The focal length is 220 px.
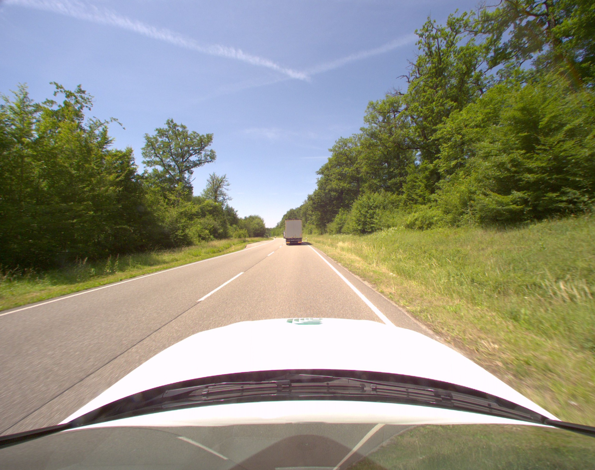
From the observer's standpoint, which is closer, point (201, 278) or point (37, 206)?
point (201, 278)

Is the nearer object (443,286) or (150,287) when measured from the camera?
(443,286)

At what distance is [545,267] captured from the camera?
220 inches

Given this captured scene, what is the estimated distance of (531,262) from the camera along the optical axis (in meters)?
6.07

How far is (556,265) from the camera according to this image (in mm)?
5375

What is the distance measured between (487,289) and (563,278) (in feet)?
4.49

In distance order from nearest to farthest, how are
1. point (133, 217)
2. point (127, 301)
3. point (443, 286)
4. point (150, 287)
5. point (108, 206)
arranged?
point (127, 301) < point (443, 286) < point (150, 287) < point (108, 206) < point (133, 217)

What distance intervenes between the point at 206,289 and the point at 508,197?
1205 centimetres

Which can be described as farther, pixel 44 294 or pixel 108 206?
pixel 108 206

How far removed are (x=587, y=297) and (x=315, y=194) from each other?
65.3m

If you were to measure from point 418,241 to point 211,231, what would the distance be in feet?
134

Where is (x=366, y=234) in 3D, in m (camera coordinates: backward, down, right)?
(-25.30, 0.13, 7.39)

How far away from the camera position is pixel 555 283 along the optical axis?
16.0 feet

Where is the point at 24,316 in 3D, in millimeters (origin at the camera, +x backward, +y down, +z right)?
(-4517, 1655, -5619)

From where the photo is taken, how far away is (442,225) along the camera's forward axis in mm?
15133

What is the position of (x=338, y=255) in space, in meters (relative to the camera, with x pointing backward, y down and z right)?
(-15.36, 1.53, 2.51)

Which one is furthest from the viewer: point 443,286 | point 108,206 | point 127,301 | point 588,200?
point 108,206

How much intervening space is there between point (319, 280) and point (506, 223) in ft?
29.9

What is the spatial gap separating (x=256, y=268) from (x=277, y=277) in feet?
8.64

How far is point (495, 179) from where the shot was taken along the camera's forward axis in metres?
9.99

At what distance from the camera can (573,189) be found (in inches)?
320

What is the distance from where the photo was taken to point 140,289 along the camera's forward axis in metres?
6.69

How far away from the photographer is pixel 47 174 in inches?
458
